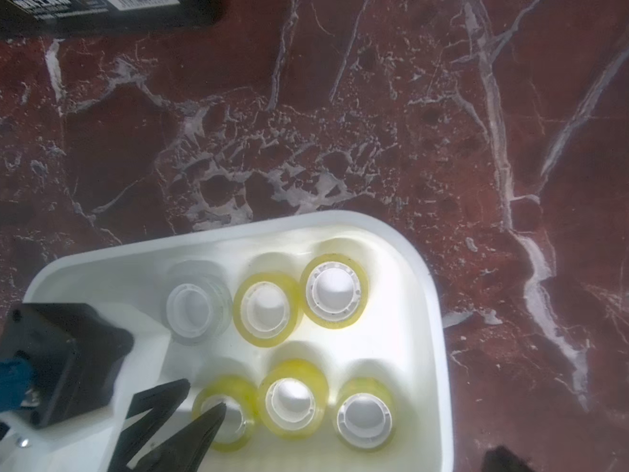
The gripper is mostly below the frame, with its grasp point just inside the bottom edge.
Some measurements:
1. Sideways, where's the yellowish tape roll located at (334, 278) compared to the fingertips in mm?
2 mm to the right
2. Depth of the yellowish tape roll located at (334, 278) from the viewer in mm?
212 mm
